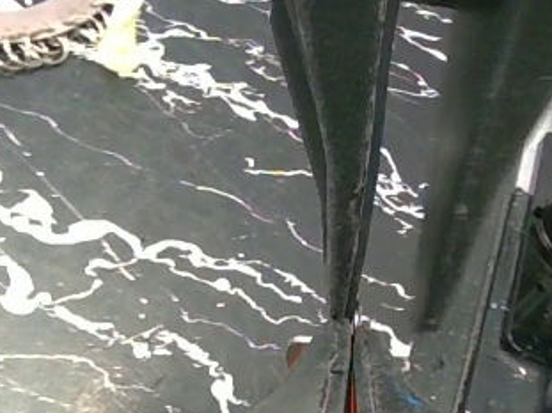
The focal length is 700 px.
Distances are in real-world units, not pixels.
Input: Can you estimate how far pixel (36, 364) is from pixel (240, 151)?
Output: 168 mm
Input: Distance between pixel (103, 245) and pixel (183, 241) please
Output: 39 mm
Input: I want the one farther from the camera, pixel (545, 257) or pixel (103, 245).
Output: pixel (545, 257)
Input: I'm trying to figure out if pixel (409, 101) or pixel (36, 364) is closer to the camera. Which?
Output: pixel (36, 364)
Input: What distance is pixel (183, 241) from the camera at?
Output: 365 mm
